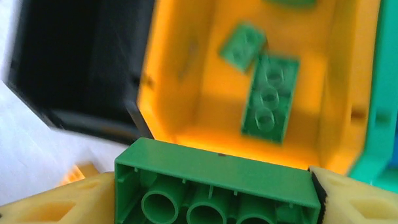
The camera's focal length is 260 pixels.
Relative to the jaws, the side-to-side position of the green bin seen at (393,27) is 8.6 cm to the right.
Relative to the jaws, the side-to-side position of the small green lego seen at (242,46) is 2.5 cm to the right.
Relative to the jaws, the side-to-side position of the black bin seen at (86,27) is 11.9 cm to the left.
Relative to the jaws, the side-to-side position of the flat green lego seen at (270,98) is 4.5 cm to the right.
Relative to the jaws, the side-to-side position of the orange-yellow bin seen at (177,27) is 2.1 cm to the left.
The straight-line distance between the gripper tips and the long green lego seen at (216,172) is 1.5 cm.
